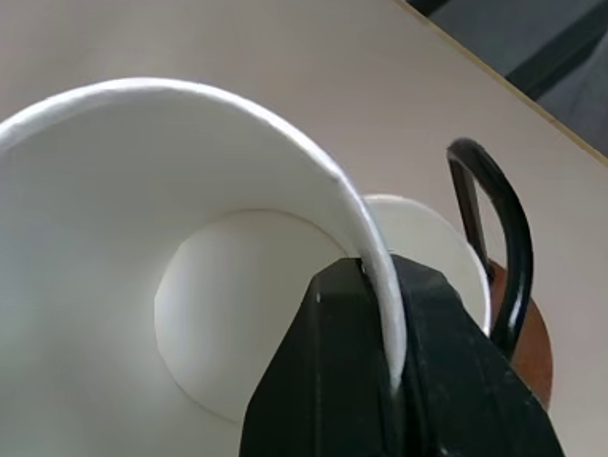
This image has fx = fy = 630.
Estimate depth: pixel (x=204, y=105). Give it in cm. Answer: That's 7.3 centimeters.
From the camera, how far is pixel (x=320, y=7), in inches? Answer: It's 13.6 inches away.
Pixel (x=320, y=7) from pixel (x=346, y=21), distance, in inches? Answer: Looks like 0.8 inches.
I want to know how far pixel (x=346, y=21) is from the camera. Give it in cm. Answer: It's about 33.6 centimeters away.
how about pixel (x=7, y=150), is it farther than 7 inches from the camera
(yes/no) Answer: No.
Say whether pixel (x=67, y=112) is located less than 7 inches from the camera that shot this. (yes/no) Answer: Yes.
